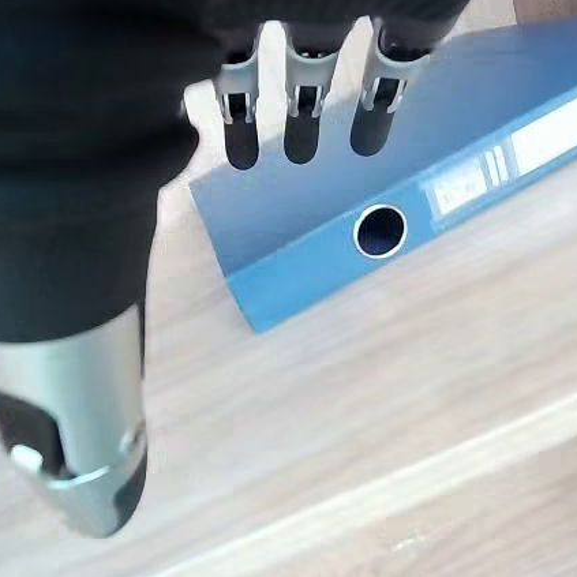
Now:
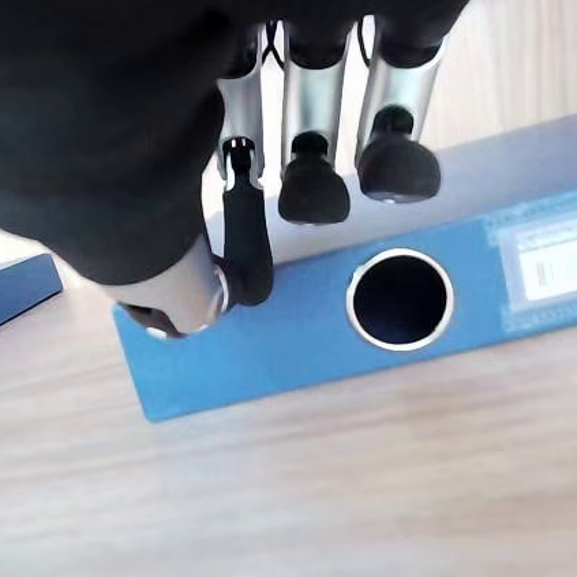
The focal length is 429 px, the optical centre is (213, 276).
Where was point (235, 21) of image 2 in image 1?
on the gripper
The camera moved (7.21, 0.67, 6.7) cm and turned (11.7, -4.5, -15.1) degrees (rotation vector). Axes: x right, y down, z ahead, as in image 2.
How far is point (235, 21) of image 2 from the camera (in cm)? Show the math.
Same point in image 1: it moves with the camera, so can't triangulate
Depth: about 6.0 cm
